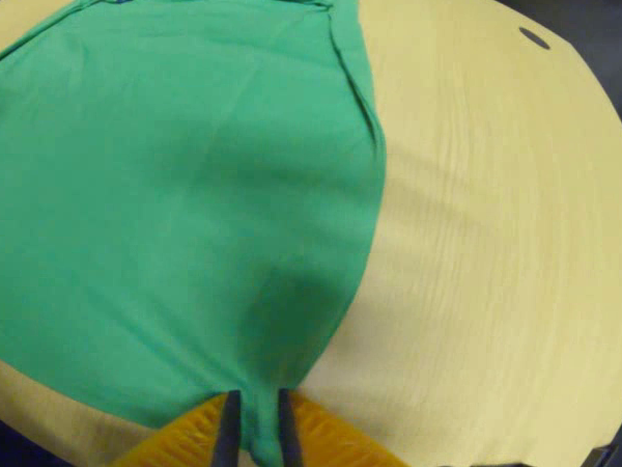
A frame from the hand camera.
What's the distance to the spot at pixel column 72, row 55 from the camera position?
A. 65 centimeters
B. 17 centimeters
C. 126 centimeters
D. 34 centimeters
B
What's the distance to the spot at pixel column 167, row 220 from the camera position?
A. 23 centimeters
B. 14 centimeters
B
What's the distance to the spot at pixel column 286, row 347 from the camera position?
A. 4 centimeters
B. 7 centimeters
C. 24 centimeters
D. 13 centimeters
D
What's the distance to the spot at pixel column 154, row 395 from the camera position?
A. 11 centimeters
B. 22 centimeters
A
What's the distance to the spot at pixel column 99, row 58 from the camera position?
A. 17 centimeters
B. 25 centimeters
A
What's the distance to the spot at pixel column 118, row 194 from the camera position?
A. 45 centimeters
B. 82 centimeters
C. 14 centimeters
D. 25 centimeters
C
